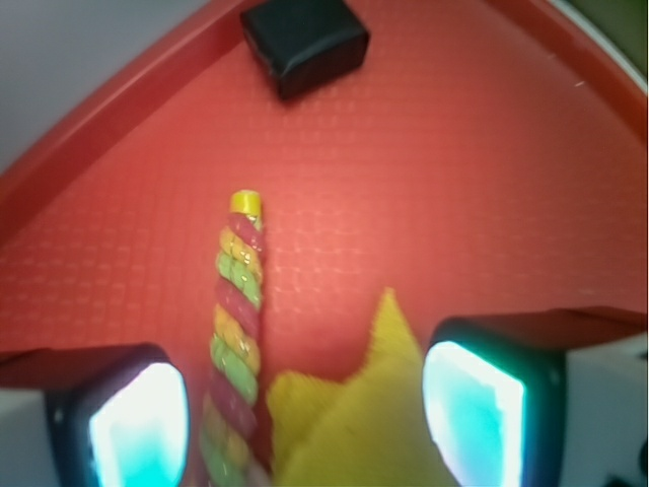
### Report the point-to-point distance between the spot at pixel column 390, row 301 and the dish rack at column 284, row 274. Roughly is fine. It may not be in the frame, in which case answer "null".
null

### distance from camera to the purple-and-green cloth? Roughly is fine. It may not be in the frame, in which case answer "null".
null

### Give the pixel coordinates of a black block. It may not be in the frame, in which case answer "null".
column 305, row 41

